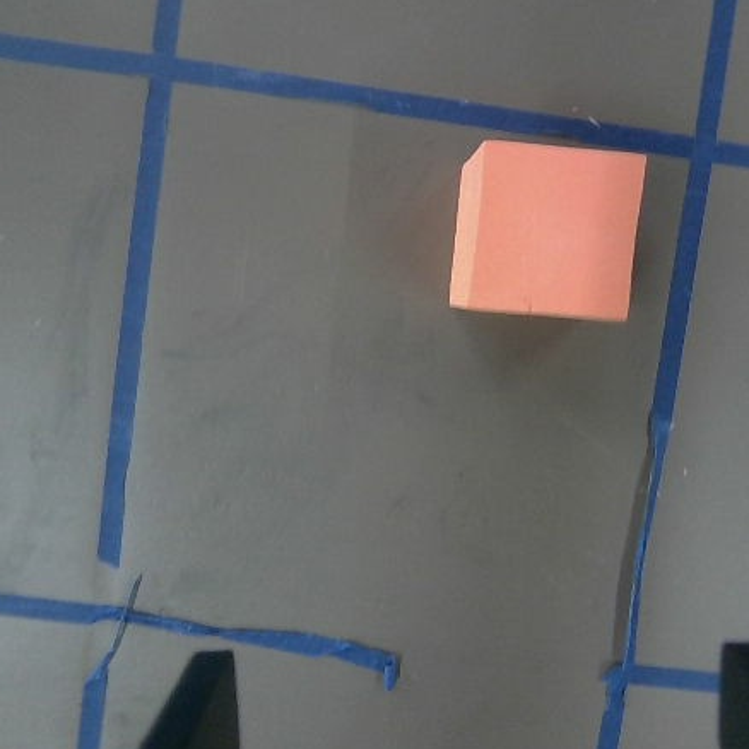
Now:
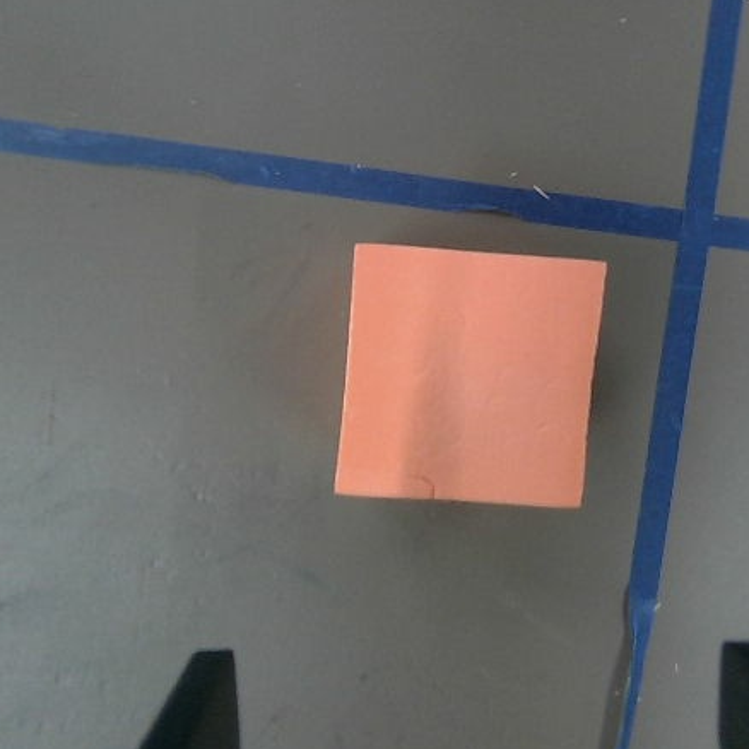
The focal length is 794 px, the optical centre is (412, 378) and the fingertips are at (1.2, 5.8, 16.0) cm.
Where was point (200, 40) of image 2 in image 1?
[357, 8]
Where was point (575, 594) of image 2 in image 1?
[613, 415]
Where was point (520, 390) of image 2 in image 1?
[588, 240]
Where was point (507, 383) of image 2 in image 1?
[579, 235]
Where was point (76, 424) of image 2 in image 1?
[262, 285]
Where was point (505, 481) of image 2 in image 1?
[577, 301]
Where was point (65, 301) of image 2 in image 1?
[257, 196]
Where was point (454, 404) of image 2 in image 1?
[545, 248]
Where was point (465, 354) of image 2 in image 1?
[553, 215]
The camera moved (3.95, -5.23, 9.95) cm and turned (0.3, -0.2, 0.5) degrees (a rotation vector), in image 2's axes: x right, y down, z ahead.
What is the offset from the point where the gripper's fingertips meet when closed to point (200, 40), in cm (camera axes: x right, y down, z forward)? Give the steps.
Same point in image 1: (357, 8)
Lens distortion: small
With the camera's turn undone = (357, 8) rotated by (-0.3, 0.2, -0.5) degrees = (357, 14)
Disparity in x = 357 − 200 = 157 px
Pixels from centre = 357 − 412 = -55 px
Depth = (focal length × move right − pixels from centre × move ahead) ÷ disparity = (794 × 3.95 − (-55) × 9.95) ÷ 157 = (3136.3 − (-547.25)) ÷ 157 = 3683.55 ÷ 157 = 23.5 cm
Right of the camera = (x − centre x) × depth ÷ focal length = (200 − 412) × 23.5 ÷ 794 = -6.3 cm
Down from the camera = (y − centre y) × depth ÷ focal length = (40 − 378) × 23.5 ÷ 794 = -10.0 cm
Offset = (right, down, depth) − fingertips = (-6.3, -10.0, 23.5) − (1.2, 5.8, 16.0) = (-7.5, -15.8, 7.5) cm
Between the fingers? no
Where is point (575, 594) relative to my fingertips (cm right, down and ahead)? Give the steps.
Same point in image 1: (613, 415)
Lens distortion: small
With the camera's turn undone = (613, 415) rotated by (-0.3, 0.2, -0.5) degrees = (616, 417)
Disparity in y = 417 − 594 = -177 px
Pixels from centre = 417 − 378 = 39 px
Depth = (focal length × move down − pixels from centre × move ahead) ÷ disparity = (794 × (-5.23) − 39 × 9.95) ÷ (-177) = (-4152.62 − 388.05) ÷ (-177) = -4540.67 ÷ (-177) = 25.7 cm
Right of the camera = (x − centre x) × depth ÷ focal length = (575 − 412) × 25.7 ÷ 794 = 5.3 cm
Down from the camera = (y − centre y) × depth ÷ focal length = (594 − 378) × 25.7 ÷ 794 = 7.0 cm
Offset = (right, down, depth) − fingertips = (5.3, 7.0, 25.7) − (1.2, 5.8, 16.0) = (4.1, 1.2, 9.7) cm
Between the fingers? no
